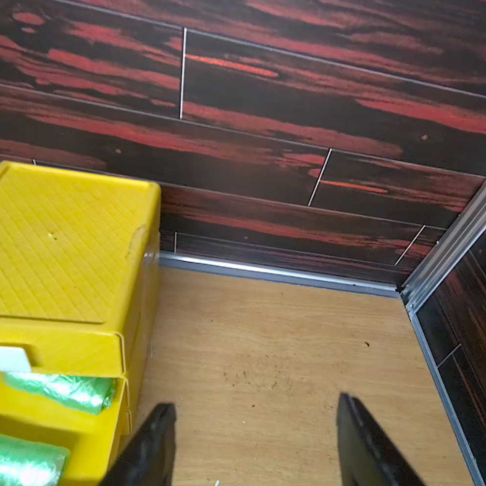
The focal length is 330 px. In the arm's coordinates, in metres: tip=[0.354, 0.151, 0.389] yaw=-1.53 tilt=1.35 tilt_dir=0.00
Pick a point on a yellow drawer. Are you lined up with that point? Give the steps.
Yellow drawer: pixel (34, 267)
Going straight down, the gripper lands: below the picture
Offset right in the picture ≈ -0.172 m
Offset up in the picture ≈ 0.168 m
Picture right, in the arm's axes = (cos(yaw), sin(yaw)) = (cos(-1.53), sin(-1.53)) = (0.041, -0.999)
Picture up, in the arm's axes = (-sin(yaw), cos(yaw)) = (0.999, 0.041)
Move = offset right × picture right + offset up × picture up = -0.172 × (0.041, -0.999) + 0.168 × (0.999, 0.041) = (0.161, 0.179) m
New position = tip + move = (0.354, 0.151) + (0.161, 0.179) = (0.515, 0.330) m
Length of the move = √(0.161² + 0.179²) = 0.241 m
Lined up (within 0.02 m)? 0.241 ≥ 0.02, so no
